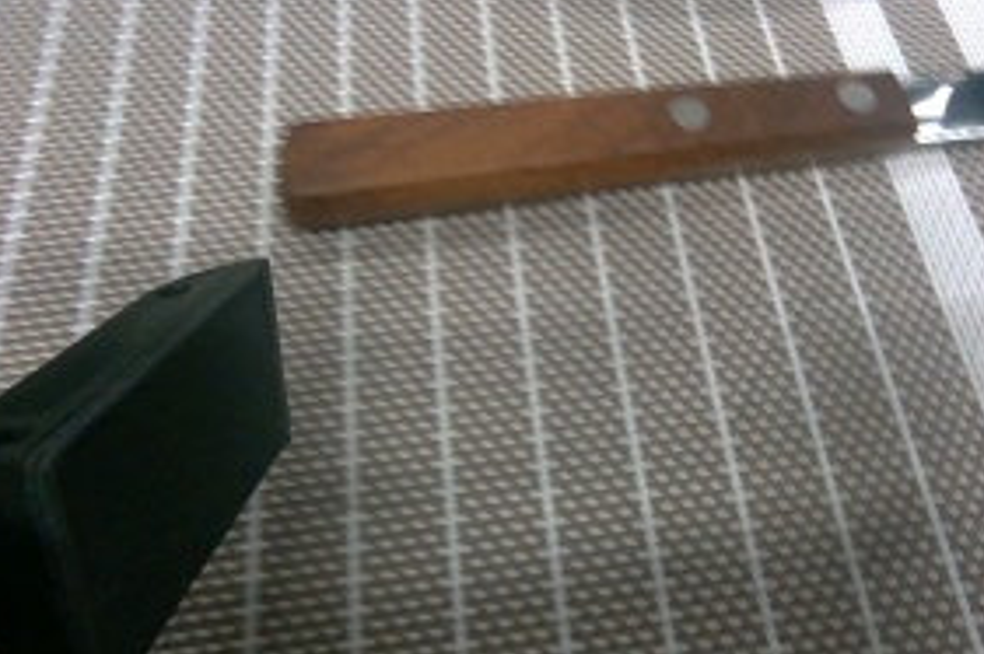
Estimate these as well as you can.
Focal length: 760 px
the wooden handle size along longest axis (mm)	100
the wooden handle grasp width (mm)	14
